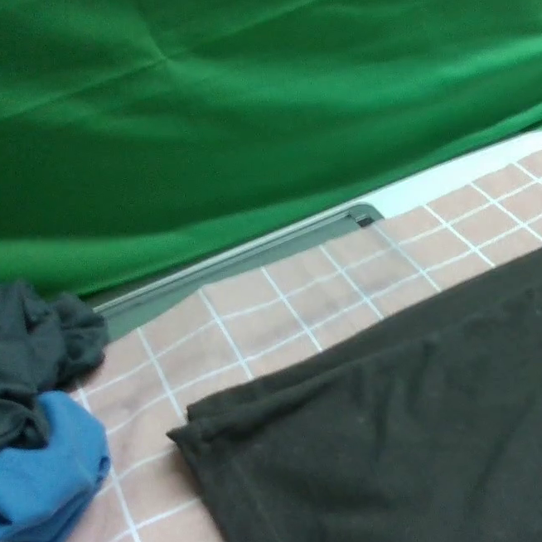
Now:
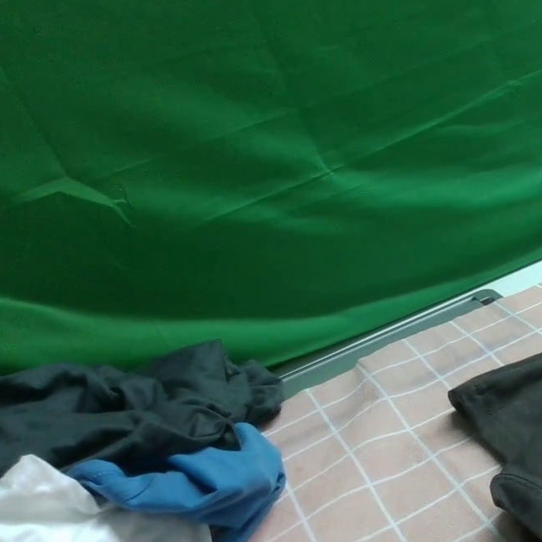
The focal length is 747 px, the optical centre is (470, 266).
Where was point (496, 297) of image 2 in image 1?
[376, 217]
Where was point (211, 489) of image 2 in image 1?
[6, 520]
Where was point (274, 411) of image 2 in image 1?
[95, 363]
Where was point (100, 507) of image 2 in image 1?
out of view
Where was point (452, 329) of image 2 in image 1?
[322, 259]
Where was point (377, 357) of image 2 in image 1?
[228, 290]
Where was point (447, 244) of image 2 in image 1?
[319, 151]
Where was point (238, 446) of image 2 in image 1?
[43, 441]
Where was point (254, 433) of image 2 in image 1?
[68, 404]
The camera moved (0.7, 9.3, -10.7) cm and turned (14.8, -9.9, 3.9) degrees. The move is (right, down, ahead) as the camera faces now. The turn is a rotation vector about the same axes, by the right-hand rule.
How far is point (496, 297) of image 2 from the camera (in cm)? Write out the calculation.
Match in image 1: (376, 217)
Lens distortion: small
Without the rotation = (376, 217) rotated by (-14.8, 9.9, -3.9) degrees = (509, 414)
Parallax in y = 414 − 297 = 117 px
Pixels from centre = 414 − 266 = 148 px
Depth = (focal length × move down − pixels from centre × move ahead) ÷ parallax = (747 × 9.3 − 148 × (-10.7)) ÷ 117 = (6947.1 − (-1583.6)) ÷ 117 = 8530.7 ÷ 117 = 72.9 cm
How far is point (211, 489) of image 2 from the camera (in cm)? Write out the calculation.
Match in image 1: (6, 520)
Lens distortion: small
Without the rotation = (6, 520) rotated by (-14.8, 9.9, -3.9) degrees = (147, 755)
Parallax in y = 755 − 489 = 266 px
Pixels from centre = 755 − 266 = 489 px
Depth = (focal length × move down − pixels from centre × move ahead) ÷ parallax = (747 × 9.3 − 489 × (-10.7)) ÷ 266 = (6947.1 − (-5232.3)) ÷ 266 = 12179.4 ÷ 266 = 45.8 cm
